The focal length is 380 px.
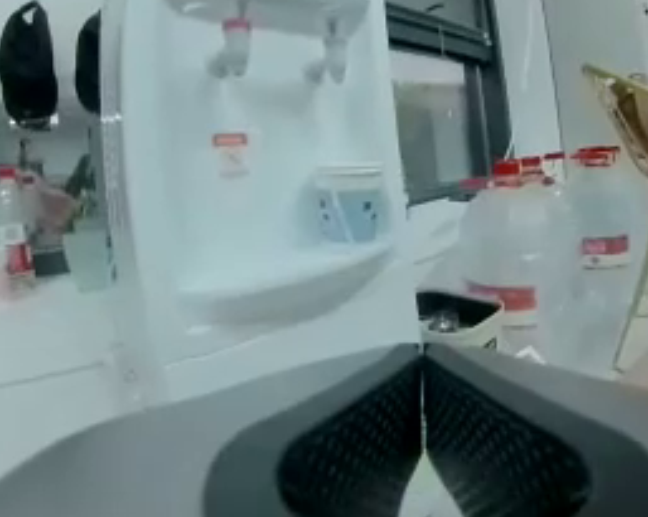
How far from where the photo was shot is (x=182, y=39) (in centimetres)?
31.1

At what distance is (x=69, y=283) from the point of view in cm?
67.1

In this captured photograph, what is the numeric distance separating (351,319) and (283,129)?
214mm

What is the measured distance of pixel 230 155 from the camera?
1.171 ft

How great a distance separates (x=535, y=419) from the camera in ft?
0.212

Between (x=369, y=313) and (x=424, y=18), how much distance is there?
1292mm

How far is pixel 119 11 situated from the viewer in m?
0.268

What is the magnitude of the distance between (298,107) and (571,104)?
4.738 feet

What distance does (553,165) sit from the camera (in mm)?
919

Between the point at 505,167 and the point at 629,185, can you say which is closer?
the point at 505,167

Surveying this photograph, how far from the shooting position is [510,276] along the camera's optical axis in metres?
0.767

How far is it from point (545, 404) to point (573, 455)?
0.046 feet

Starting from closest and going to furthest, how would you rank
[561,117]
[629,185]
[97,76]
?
[97,76] → [629,185] → [561,117]

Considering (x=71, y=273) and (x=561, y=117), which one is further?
(x=561, y=117)

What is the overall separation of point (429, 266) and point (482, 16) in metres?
1.316

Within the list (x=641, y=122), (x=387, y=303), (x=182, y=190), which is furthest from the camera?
(x=641, y=122)

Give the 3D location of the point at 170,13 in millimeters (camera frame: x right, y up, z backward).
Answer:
(-151, 210, -296)

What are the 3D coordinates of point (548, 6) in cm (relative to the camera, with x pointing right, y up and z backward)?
(94.7, 106.9, -119.4)

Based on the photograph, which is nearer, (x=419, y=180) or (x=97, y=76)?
(x=97, y=76)

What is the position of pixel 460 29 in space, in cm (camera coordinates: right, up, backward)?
(55.6, 97.0, -133.6)

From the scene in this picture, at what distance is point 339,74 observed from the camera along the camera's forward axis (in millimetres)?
363

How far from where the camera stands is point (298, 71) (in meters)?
0.382

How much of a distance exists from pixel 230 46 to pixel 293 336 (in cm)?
27.3
